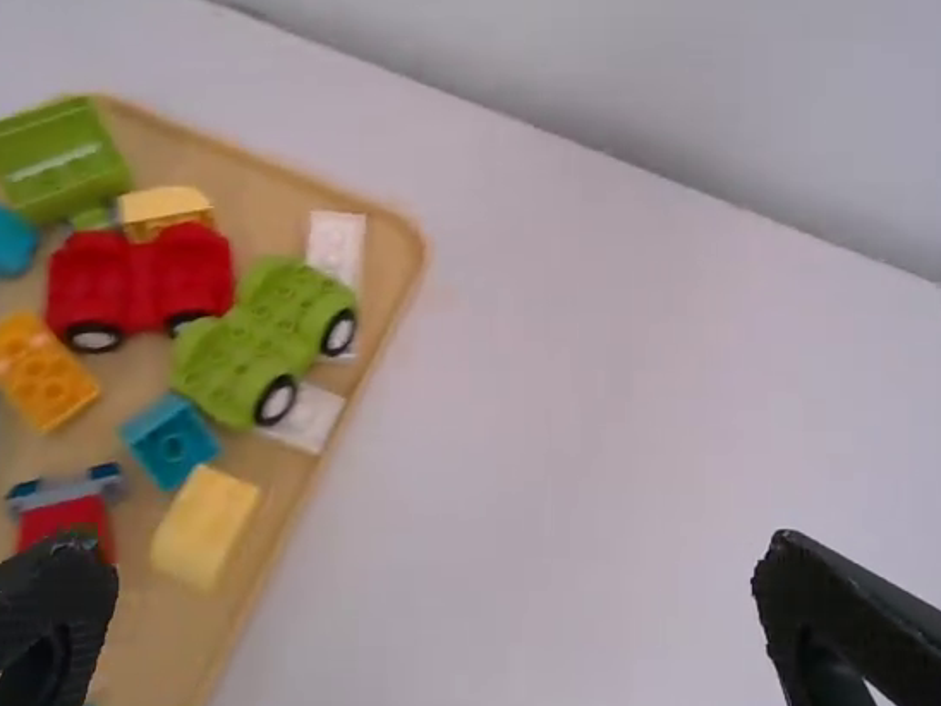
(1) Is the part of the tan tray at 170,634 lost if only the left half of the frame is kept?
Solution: No
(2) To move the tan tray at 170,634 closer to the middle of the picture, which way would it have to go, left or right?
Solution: Right
